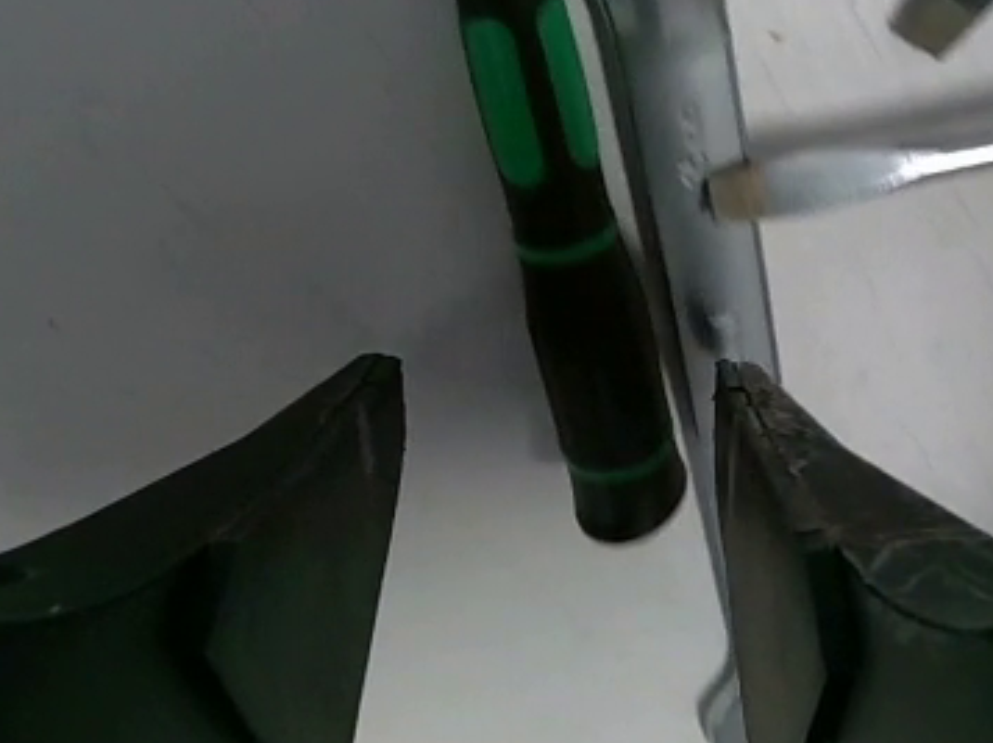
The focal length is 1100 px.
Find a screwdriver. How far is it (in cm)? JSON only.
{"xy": [593, 335], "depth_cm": 14.1}
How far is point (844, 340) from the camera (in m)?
0.17
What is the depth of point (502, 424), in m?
0.16
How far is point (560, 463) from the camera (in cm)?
16.9
